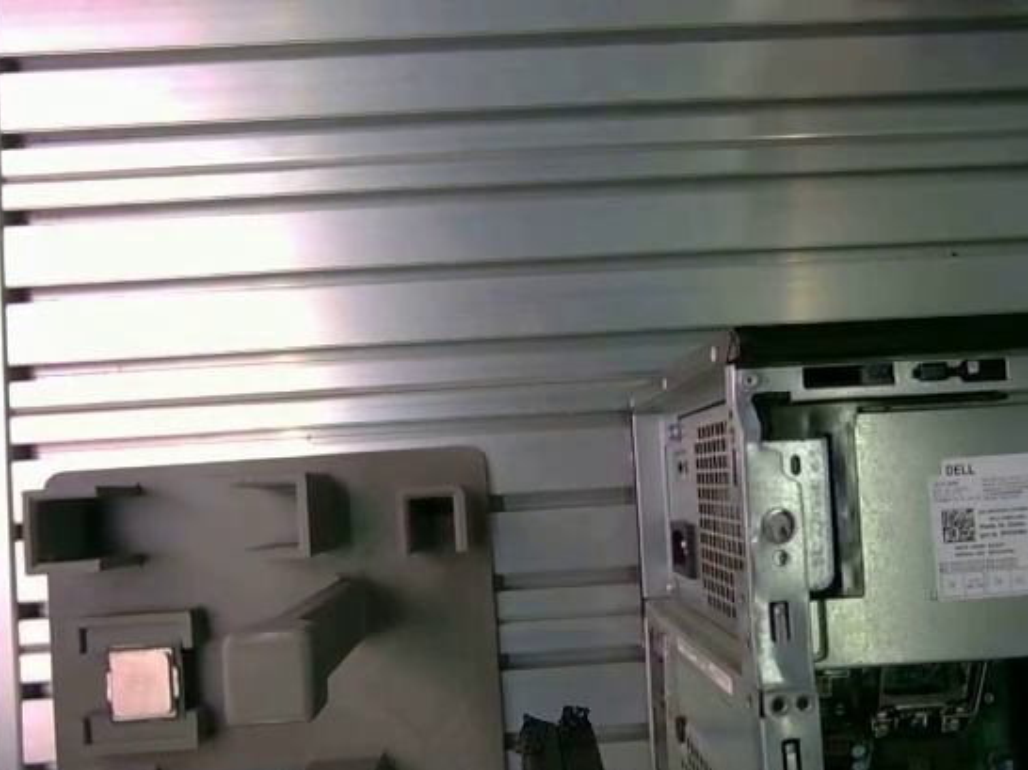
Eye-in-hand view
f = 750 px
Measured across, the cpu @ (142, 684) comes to 3.4 centimetres.
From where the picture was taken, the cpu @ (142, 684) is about 35.0 centimetres away.
